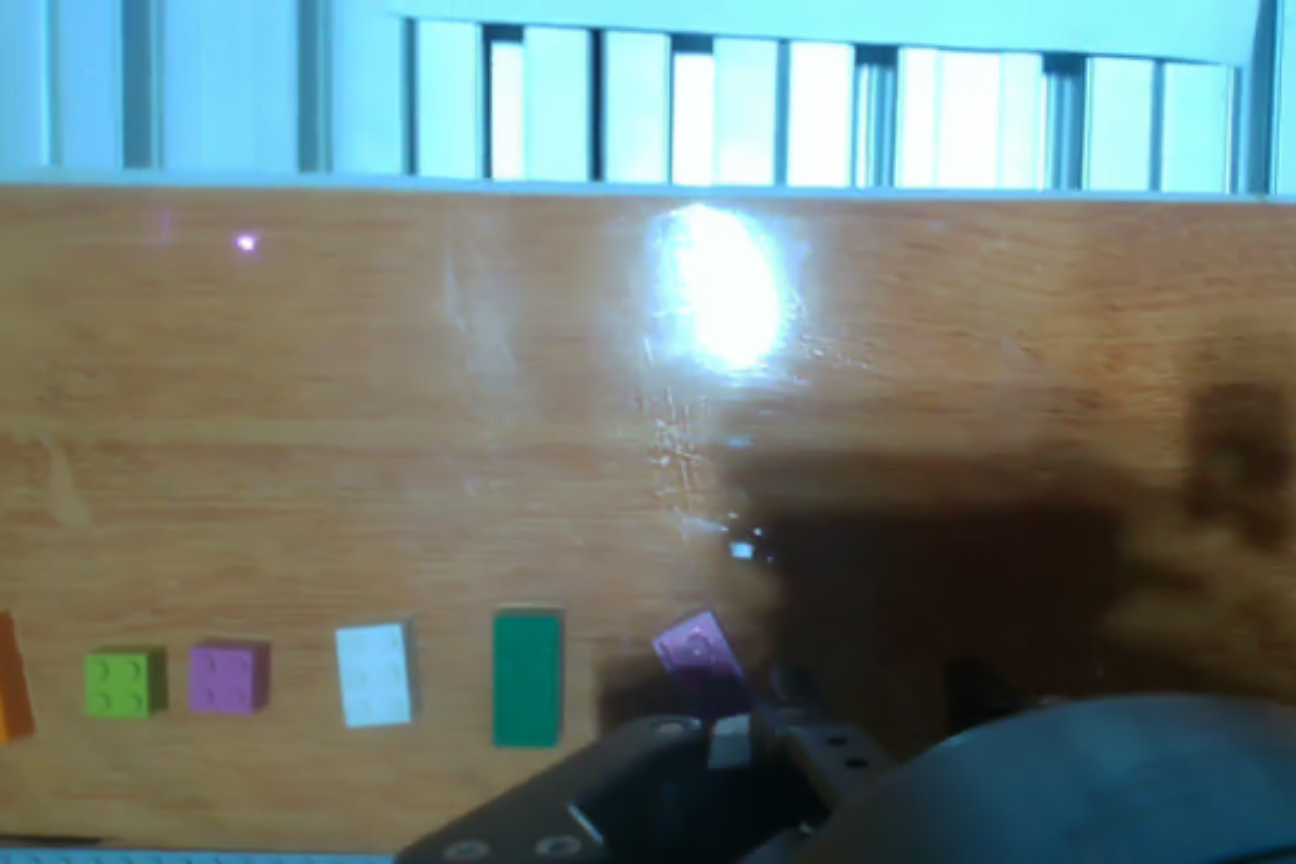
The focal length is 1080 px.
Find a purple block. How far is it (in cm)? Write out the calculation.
Position in the image: (229, 663)
Endpoints: (230, 642), (230, 711)
Span in pixels = 711 - 642 = 69 px
Physical span ~ 1.7 cm
Distance from the camera = focal length * physical span / span in pixels = 1080 * 1.7 / 69 = 26.6 cm
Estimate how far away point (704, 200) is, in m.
0.266
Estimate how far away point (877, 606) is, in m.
0.268
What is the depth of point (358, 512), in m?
0.273
